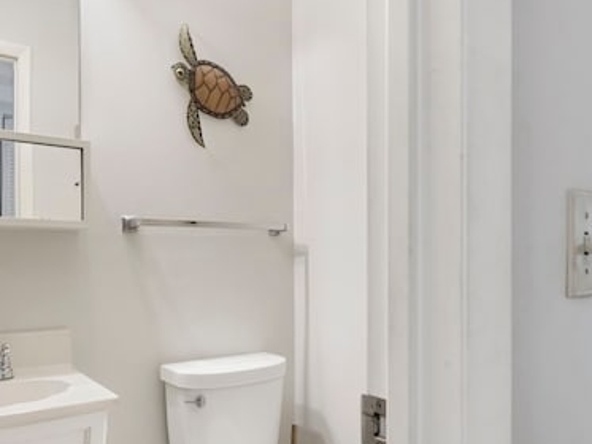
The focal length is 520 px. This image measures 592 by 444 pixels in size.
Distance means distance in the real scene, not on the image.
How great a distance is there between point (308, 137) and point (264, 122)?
0.56 ft

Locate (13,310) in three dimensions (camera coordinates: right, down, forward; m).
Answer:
(-0.80, 0.25, 1.34)

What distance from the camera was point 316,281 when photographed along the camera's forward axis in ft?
6.24

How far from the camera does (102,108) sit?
157 centimetres

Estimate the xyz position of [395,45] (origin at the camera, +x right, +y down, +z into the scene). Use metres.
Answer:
(0.10, -0.18, 0.57)

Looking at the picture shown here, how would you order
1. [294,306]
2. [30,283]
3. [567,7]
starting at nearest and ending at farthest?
1. [567,7]
2. [30,283]
3. [294,306]

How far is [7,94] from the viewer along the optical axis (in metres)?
1.42

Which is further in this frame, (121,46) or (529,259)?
(121,46)

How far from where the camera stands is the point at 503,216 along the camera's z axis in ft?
1.84

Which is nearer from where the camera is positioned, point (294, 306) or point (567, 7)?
point (567, 7)

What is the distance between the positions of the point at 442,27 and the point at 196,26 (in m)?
1.43

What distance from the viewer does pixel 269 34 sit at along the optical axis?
2001 millimetres

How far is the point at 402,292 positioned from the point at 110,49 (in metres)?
1.40

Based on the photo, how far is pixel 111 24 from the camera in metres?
1.61

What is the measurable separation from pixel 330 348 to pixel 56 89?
4.02 ft

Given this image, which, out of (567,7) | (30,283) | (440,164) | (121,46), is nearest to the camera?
(440,164)

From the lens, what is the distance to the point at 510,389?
0.55m

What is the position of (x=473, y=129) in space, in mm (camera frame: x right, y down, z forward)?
(166, -86, 544)

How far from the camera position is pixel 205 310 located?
1.73 m

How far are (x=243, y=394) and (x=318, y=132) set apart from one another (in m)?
0.95

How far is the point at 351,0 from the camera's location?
5.98 ft

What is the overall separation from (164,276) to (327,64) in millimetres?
930

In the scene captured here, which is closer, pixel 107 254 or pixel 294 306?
pixel 107 254
